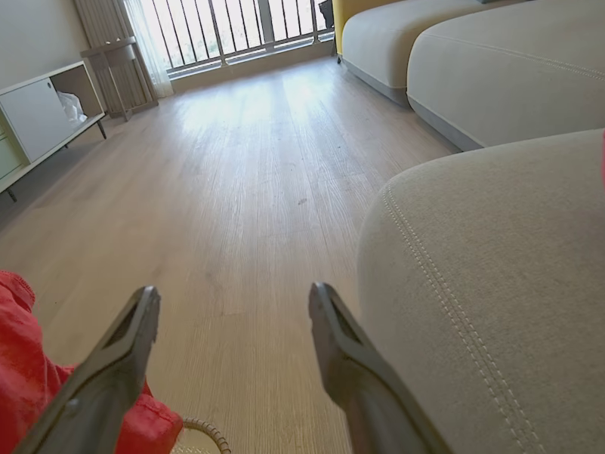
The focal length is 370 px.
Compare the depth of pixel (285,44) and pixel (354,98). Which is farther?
pixel (285,44)

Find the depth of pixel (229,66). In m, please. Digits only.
3.36

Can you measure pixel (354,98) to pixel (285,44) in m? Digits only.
1.75

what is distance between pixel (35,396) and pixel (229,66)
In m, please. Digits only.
3.54

